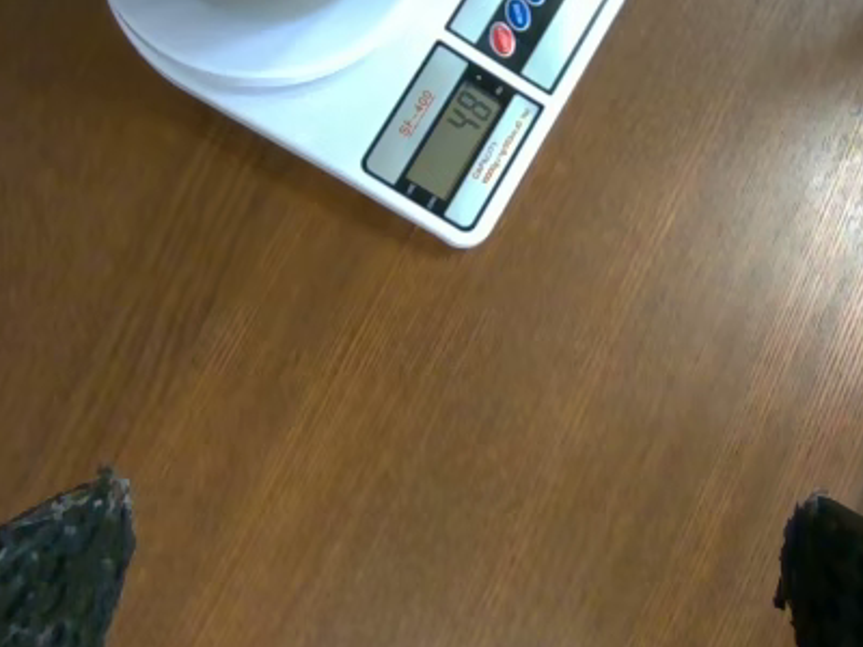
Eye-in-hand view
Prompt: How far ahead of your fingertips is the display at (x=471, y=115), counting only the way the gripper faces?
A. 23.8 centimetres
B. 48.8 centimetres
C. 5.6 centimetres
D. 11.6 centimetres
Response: A.

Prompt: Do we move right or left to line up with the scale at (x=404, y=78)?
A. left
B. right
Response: A.

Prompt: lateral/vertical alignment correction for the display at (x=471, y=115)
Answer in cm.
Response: 0.1 centimetres right, 0.2 centimetres up

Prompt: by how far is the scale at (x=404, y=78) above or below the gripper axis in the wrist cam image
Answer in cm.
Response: 1.7 centimetres up

